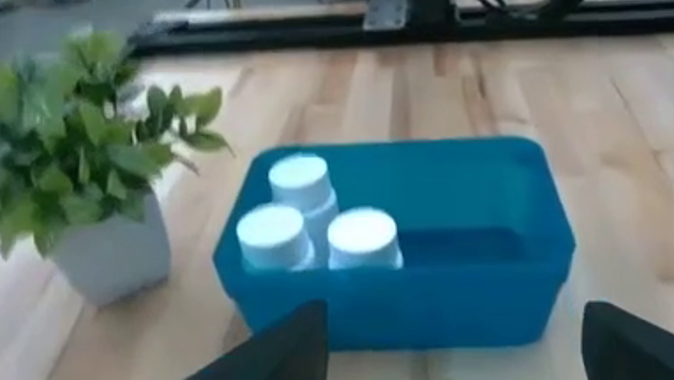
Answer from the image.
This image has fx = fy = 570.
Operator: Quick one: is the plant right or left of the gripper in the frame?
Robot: left
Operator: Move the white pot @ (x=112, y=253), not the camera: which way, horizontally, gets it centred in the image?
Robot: right
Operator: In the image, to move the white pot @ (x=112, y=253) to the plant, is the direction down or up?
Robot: up
